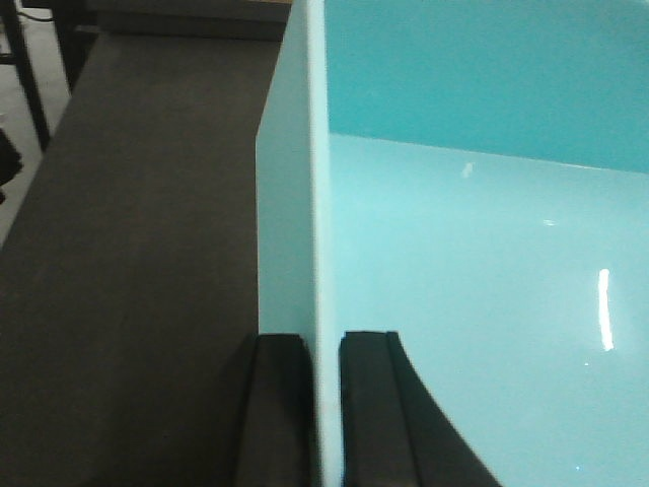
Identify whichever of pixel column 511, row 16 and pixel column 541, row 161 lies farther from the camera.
Pixel column 541, row 161.
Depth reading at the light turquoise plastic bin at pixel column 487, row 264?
0.235 metres.
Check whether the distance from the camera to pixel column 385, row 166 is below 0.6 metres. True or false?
True.
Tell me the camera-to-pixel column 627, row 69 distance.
0.234 metres.
